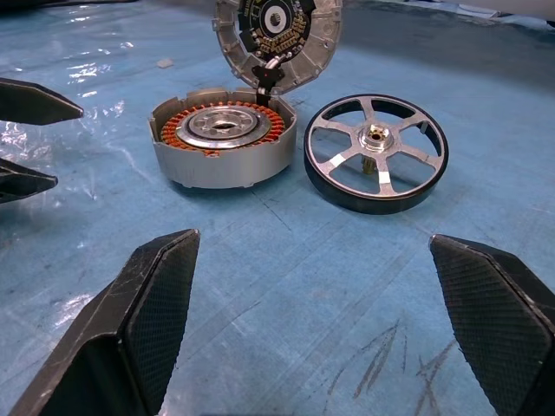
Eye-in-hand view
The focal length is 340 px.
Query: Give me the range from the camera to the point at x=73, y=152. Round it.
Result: 24 centimeters.
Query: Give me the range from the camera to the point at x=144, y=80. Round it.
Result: 35 centimeters.
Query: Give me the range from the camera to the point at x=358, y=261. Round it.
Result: 16 centimeters.
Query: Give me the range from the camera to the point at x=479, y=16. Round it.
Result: 52 centimeters.
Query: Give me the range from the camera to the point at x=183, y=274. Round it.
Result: 9 centimeters.
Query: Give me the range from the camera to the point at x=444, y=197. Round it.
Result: 20 centimeters.
